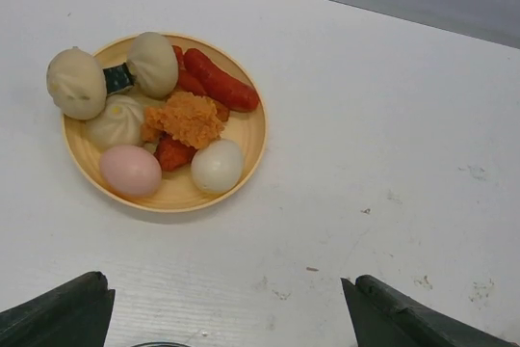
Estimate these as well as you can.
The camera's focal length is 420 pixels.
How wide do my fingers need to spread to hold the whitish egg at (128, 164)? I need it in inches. Around 2.1 inches across.
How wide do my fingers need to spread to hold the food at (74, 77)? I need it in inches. Around 1.9 inches across.
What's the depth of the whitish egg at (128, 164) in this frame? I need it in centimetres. 37.0 centimetres.
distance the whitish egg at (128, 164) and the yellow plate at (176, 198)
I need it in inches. They're about 2.3 inches apart.
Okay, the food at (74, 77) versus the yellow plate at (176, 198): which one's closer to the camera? the food
